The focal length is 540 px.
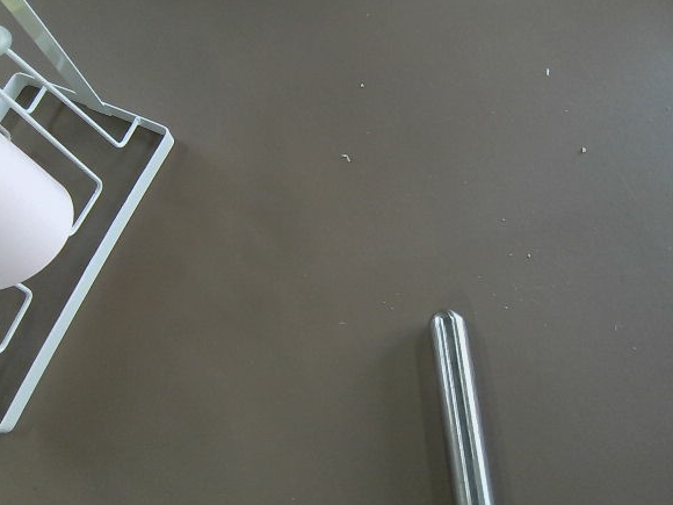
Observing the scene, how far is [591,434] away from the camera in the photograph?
13.28 inches

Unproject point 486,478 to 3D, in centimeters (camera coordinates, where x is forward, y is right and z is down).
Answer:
(31.3, 8.8, 13.3)

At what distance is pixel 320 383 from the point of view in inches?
13.76

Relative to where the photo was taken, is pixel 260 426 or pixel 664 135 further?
pixel 664 135

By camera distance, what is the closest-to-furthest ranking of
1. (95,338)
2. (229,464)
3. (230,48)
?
1. (229,464)
2. (95,338)
3. (230,48)

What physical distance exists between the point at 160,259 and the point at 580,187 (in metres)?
0.30

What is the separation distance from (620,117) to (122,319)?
39.2 centimetres

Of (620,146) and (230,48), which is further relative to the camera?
(230,48)

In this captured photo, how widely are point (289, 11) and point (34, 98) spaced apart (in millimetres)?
209

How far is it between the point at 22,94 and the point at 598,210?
439 mm

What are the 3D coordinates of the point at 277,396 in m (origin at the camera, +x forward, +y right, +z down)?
(0.347, -0.038, 0.093)

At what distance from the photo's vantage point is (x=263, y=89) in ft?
1.38

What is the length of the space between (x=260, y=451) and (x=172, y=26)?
0.33m

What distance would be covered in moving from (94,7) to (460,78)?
30.2 centimetres

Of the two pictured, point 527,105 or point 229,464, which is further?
point 527,105

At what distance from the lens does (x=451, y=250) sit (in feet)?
1.24

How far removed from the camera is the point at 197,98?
0.42 m

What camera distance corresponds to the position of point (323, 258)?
37.6 centimetres

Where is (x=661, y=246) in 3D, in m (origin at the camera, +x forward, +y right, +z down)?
(0.376, 0.230, -0.004)

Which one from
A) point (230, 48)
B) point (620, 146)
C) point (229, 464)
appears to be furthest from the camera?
point (230, 48)

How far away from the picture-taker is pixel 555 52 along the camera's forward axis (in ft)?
1.41

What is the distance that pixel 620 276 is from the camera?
37.0cm

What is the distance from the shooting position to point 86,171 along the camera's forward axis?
0.36m
